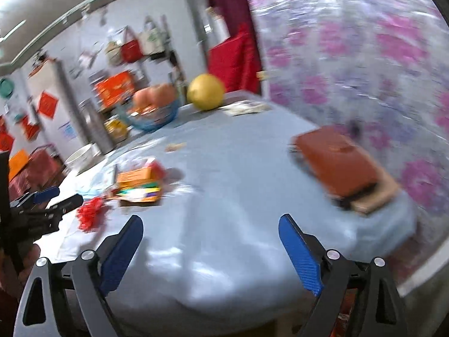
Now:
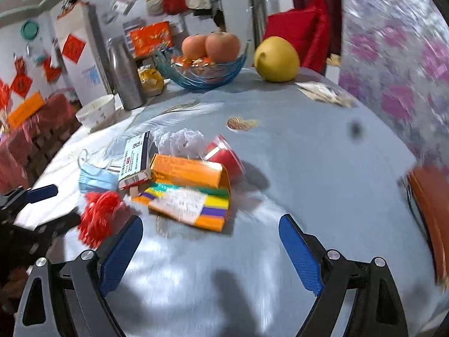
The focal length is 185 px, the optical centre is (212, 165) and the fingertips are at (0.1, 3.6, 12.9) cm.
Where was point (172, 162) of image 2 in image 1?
[126, 174]
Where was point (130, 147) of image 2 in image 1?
[106, 174]
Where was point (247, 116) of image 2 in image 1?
[180, 141]
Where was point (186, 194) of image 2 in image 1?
[137, 190]
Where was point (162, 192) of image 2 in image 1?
[125, 193]
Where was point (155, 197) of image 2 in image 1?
[122, 195]
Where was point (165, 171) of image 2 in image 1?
[124, 179]
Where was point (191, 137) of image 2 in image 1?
[140, 160]
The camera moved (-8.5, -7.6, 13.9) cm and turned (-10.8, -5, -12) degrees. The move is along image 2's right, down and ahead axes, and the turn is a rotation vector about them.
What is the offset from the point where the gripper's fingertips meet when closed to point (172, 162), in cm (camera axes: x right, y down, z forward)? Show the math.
Same point in image 1: (126, 174)
Lens distortion: small
Without the rotation = (126, 174) rotated by (10.8, 5, 12) degrees = (147, 123)
Shift in y = 123 - 162 = -39 px
Pixels from centre = 123 - 165 = -42 px
Depth = (focal length × move down - pixels from centre × move ahead) / shift = (185 × (-7.6) - (-42) × 13.9) / (-39) = (-1406 - (-583.8)) / (-39) = -822.2 / (-39) = 21.1 cm
Right of the camera = (x - centre x) × depth / focal length = (172 - 212) × 21.1 / 185 = -4.6 cm
Down from the camera = (y - centre y) × depth / focal length = (162 - 165) × 21.1 / 185 = -0.3 cm
Offset = (right, down, depth) - fingertips = (-4.6, -0.3, 21.1) - (0.1, 3.6, 12.9) = (-4.7, -3.9, 8.2) cm
If I closed now, would that point be between the fingertips? no
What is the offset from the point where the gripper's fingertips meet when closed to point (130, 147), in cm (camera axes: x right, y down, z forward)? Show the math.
Same point in image 1: (106, 174)
Lens distortion: significant, but it mostly cancels in the depth
Without the rotation = (106, 174) rotated by (10.8, 5, 12) degrees = (129, 119)
Shift in y = 119 - 147 = -28 px
Pixels from centre = 119 - 165 = -46 px
Depth = (focal length × move down - pixels from centre × move ahead) / shift = (185 × (-7.6) - (-46) × 13.9) / (-28) = (-1406 - (-639.4)) / (-28) = -766.6 / (-28) = 27.4 cm
Right of the camera ≈ -13.2 cm
Down from the camera ≈ -2.9 cm
Offset = (right, down, depth) - fingertips = (-13.2, -2.9, 27.4) - (0.1, 3.6, 12.9) = (-13.3, -6.5, 14.5) cm
If I closed now, would that point be between the fingertips? no
